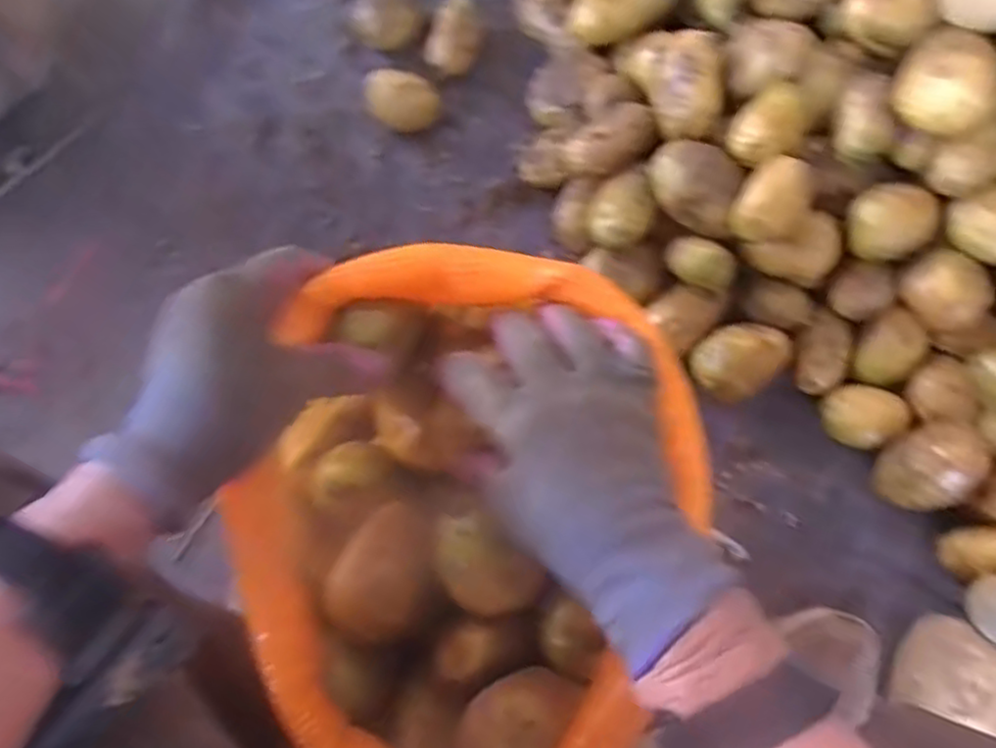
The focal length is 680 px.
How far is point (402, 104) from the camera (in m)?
0.73
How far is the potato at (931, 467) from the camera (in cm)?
58.1
